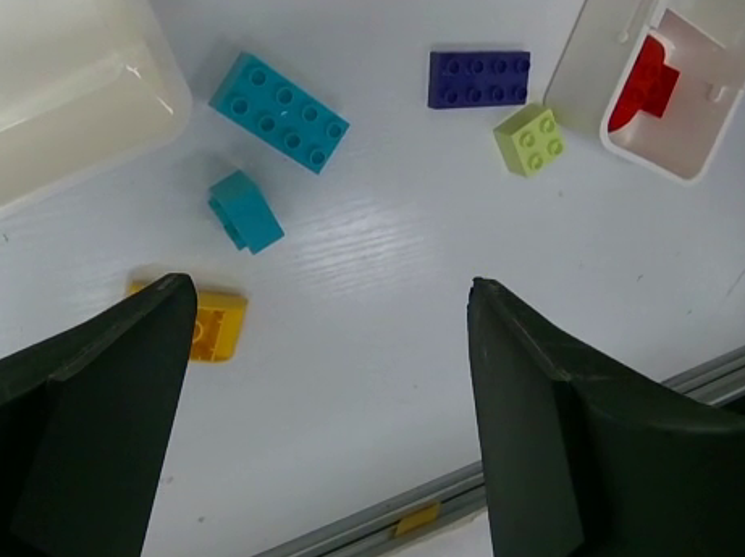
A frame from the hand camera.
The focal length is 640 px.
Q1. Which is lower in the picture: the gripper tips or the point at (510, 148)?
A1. the gripper tips

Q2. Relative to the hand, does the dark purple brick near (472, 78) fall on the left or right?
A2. right

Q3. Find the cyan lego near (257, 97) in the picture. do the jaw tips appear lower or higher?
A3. lower

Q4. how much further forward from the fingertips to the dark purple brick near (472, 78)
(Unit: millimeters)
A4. about 211 millimeters

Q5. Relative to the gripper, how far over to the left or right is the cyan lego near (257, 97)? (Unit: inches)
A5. left 1.5 inches

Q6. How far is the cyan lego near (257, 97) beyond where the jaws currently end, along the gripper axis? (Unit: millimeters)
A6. about 157 millimeters

